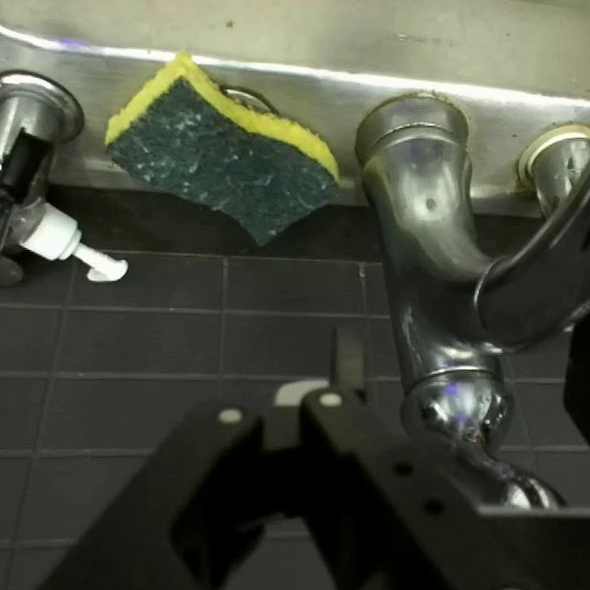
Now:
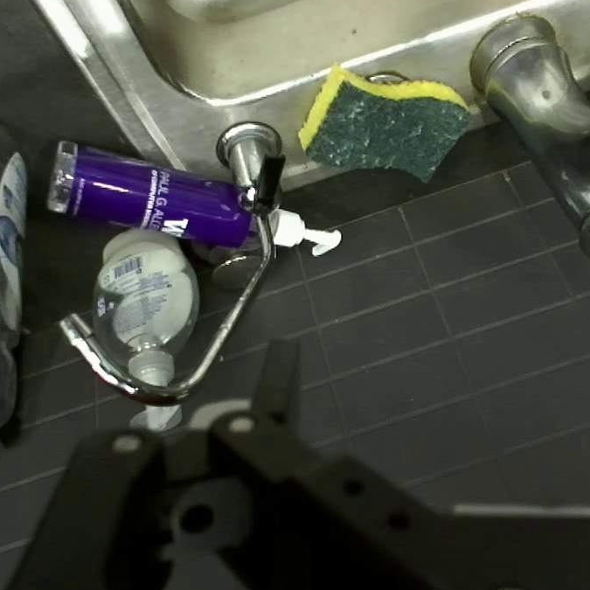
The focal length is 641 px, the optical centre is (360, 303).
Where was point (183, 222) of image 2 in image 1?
out of view
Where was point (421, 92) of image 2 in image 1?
[286, 135]
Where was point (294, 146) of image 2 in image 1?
[99, 134]
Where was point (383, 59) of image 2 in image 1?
[251, 74]
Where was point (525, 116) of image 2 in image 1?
[397, 218]
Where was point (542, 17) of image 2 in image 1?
[460, 110]
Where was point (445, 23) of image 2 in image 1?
[346, 64]
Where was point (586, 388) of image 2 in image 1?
hidden
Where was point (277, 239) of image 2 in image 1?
[30, 243]
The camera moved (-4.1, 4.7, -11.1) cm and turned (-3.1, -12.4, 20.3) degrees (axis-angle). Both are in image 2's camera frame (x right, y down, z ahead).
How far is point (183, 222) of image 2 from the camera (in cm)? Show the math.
In image 1: out of view, so can't triangulate
Estimated depth ≈ 44.0 cm
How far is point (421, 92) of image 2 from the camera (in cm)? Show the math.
In image 1: (286, 135)
Lens distortion: small
Without the rotation = (286, 135) rotated by (3.1, 12.4, -20.3) degrees = (362, 112)
Parallax in x = 362 - 421 = -59 px
Pixels from centre = 362 - 360 = 2 px
Depth = (focal length · move right - pixels from centre · move ahead) / parallax = (641 · (-4.1) - 2 · (-11.1)) / (-59) = (-2628.1 - (-22.2)) / (-59) = -2605.9 / (-59) = 44.2 cm
